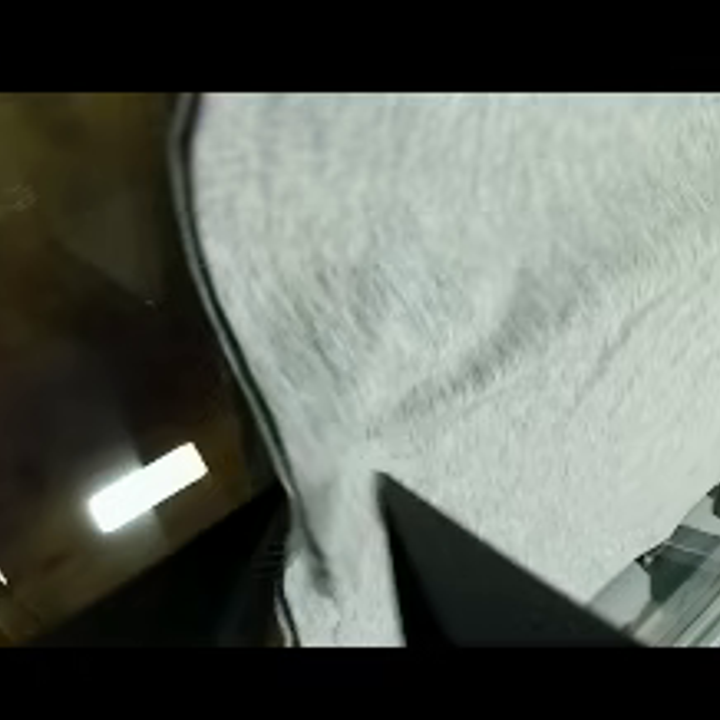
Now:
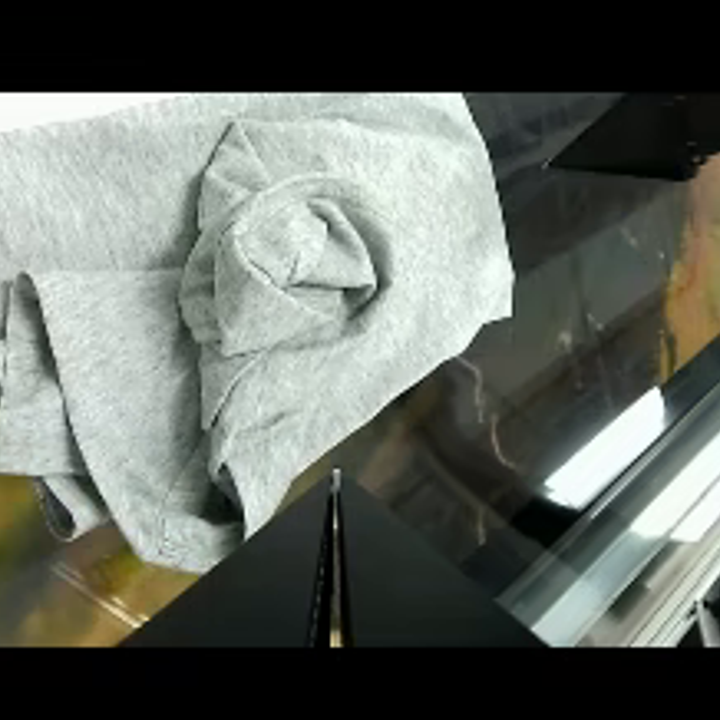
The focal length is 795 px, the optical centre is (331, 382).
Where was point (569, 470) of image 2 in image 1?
out of view
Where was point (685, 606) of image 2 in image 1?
out of view
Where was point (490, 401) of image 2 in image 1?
out of view
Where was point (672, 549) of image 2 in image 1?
out of view
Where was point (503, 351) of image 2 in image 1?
out of view
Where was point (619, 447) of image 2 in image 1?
out of view
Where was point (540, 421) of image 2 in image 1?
out of view
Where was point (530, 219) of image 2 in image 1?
out of view
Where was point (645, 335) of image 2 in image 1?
out of view
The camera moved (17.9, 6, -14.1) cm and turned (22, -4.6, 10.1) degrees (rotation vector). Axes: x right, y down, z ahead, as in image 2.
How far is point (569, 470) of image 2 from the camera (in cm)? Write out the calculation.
Match in image 1: out of view, so can't triangulate
Estimated depth ≈ 60.6 cm
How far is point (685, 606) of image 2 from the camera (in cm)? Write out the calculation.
Match in image 1: out of view, so can't triangulate
Estimated depth ≈ 67.6 cm
